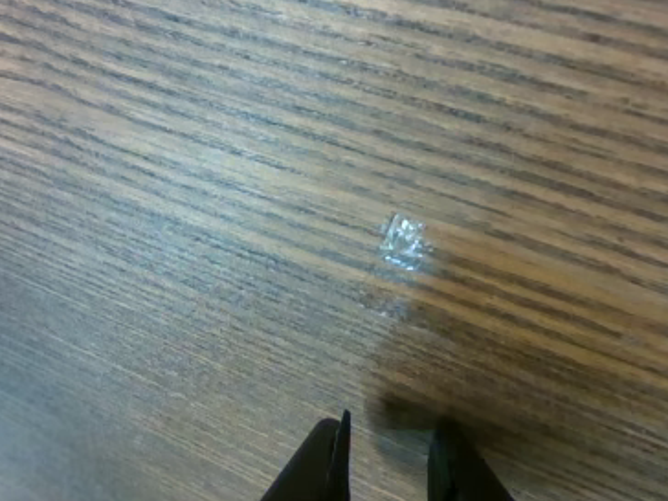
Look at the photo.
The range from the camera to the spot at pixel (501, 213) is 3 in.
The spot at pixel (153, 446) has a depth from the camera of 6 in.
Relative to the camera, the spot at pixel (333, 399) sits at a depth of 4 in.
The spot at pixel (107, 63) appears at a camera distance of 3 in.
